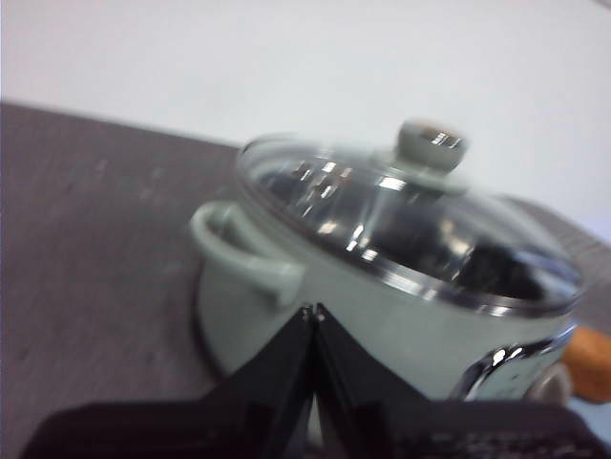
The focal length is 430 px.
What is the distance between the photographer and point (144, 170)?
0.547 m

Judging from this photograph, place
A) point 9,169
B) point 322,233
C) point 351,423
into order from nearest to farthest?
point 351,423
point 322,233
point 9,169

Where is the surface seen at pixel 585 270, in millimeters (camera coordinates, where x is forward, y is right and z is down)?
(753, 471, 69)

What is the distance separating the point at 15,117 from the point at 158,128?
19.7 cm

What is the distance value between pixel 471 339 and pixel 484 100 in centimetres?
85.8

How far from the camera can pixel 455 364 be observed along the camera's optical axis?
0.214 metres

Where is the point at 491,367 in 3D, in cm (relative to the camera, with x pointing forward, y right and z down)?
(22.0, 9.0, 7.0)

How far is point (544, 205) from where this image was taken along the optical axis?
3.761ft

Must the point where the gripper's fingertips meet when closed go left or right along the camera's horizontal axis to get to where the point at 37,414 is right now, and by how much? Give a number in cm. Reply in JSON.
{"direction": "left", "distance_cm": 14.7}

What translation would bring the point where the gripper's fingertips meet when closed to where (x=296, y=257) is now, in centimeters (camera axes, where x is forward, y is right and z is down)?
(8.4, -0.8, -1.3)

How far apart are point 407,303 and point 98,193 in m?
0.379

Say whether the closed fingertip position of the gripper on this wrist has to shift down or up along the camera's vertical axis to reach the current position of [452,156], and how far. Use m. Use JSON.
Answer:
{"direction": "up", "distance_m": 0.073}

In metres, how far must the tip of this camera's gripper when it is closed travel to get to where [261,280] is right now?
0.082

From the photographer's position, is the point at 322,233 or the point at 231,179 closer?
the point at 322,233

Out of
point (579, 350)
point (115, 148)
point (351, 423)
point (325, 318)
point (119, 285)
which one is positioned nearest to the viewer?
point (351, 423)

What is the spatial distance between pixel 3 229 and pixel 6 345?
0.448 ft

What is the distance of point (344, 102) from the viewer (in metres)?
0.834

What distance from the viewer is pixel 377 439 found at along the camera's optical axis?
5.7cm

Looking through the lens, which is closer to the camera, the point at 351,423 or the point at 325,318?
the point at 351,423

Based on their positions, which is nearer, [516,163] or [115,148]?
[115,148]

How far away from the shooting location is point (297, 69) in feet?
2.527

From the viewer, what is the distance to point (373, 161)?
11.97 inches

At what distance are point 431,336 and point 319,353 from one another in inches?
4.61

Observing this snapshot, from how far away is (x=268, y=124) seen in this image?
2.642 ft

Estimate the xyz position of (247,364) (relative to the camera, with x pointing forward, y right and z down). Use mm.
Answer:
(93, -14, 29)

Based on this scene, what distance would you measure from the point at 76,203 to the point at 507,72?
0.872 m

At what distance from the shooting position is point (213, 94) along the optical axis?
2.436 ft
